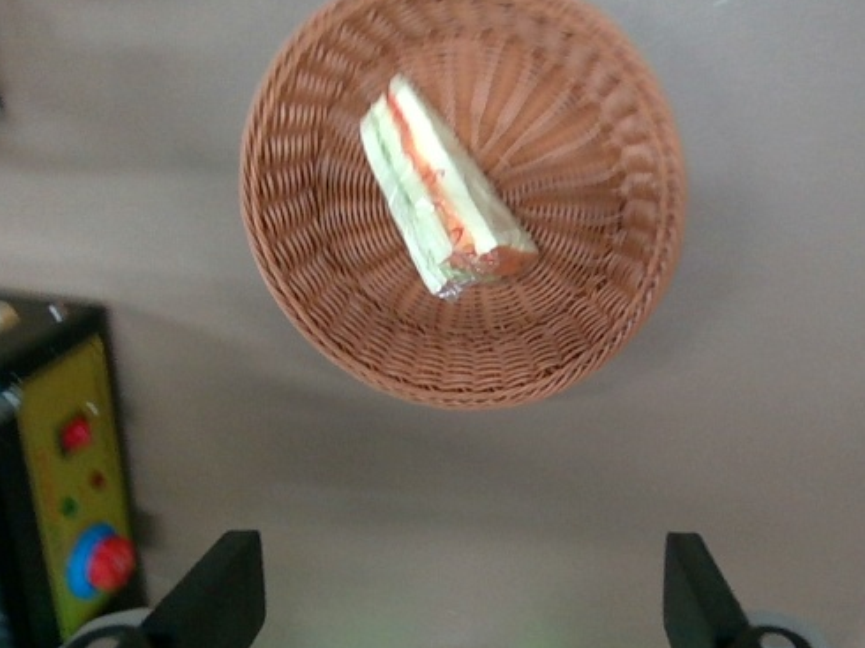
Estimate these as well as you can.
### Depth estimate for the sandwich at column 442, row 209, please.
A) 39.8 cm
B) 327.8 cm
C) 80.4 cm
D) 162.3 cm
A)

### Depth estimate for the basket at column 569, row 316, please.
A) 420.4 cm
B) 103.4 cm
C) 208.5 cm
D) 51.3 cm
D)

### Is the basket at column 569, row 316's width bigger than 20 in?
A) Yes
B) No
B)

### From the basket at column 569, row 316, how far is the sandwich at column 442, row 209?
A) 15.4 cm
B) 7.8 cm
A)

